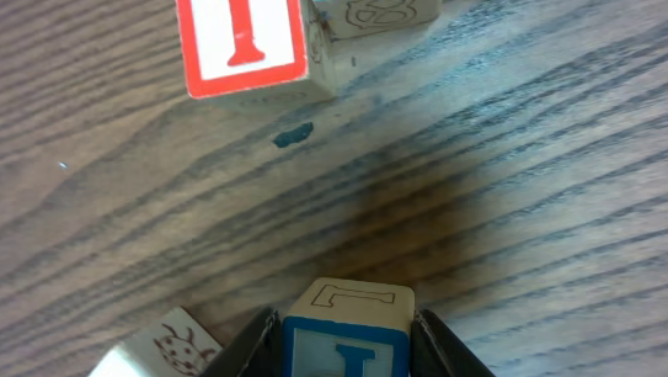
Quick check: how far is pixel [203, 248] from pixel [194, 52]?
(a) 2.4 cm
(b) 3.9 cm
(c) 6.3 cm
c
What is the distance between the camera and pixel [519, 243]?
(a) 10.9 cm
(b) 5.9 cm
a
Which one is farther, camera-wise: pixel [194, 52] or pixel [203, 248]?
(a) pixel [194, 52]
(b) pixel [203, 248]
b
Range to pixel [239, 222]?
(a) 7.0 cm
(b) 12.6 cm
b
What distance separates pixel [535, 144] from the camera?
(a) 5.4 cm
(b) 10.6 cm
b
Estimate depth: pixel [395, 242].
(a) 11.6 cm
(b) 23.1 cm
a
Give me the range from the camera to pixel [474, 25].
(a) 31.2 cm
(b) 10.8 cm
(c) 18.3 cm
(d) 53.1 cm
b
